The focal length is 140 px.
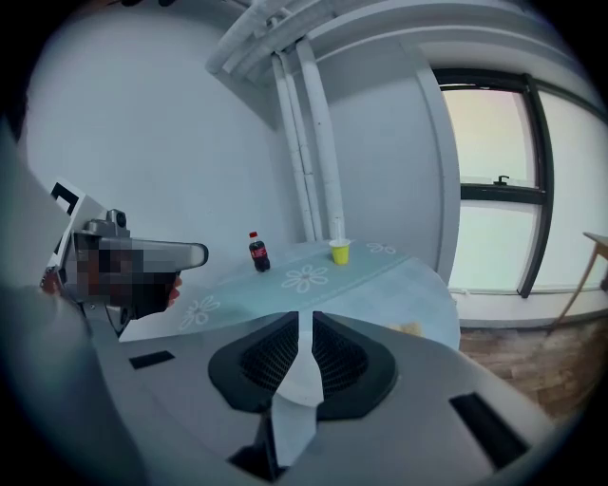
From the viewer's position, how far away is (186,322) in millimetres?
316

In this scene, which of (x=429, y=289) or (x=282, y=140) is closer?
(x=429, y=289)

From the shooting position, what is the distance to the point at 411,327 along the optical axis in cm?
21.0

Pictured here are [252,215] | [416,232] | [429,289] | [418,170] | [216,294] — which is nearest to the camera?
[429,289]

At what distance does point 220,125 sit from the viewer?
634 mm

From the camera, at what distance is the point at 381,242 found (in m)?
0.817

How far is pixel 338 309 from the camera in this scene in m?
0.305

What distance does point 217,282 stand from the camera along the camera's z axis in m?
0.526

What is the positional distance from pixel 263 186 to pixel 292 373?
0.992 m

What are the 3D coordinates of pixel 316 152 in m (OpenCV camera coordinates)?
(0.062, -0.468, 0.670)

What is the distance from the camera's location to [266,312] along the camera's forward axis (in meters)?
0.334

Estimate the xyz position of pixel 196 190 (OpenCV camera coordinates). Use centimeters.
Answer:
(-54.5, -26.3, 59.6)

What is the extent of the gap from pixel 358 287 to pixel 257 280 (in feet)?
1.117

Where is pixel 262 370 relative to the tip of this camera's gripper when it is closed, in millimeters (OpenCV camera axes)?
(-16, 17, -45)

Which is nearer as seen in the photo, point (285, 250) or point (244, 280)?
point (244, 280)

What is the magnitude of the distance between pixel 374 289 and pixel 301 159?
2.358ft

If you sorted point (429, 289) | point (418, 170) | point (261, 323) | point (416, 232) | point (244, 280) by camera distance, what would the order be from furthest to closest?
1. point (416, 232)
2. point (418, 170)
3. point (244, 280)
4. point (429, 289)
5. point (261, 323)

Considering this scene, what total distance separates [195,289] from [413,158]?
1.295 meters

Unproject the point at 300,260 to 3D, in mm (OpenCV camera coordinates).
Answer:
(-17, 74, 587)

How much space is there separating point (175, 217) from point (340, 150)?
941 mm

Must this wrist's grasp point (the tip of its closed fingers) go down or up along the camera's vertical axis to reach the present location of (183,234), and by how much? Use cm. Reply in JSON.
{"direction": "up", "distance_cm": 9.0}

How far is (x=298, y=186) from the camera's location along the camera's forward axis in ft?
2.556

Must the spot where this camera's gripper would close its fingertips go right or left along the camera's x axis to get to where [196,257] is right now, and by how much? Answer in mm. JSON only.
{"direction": "left", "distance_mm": 99}

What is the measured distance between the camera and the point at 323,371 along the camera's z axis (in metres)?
0.083

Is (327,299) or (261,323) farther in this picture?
(327,299)

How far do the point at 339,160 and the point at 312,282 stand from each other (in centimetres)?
72.0

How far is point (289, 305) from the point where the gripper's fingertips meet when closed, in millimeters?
269
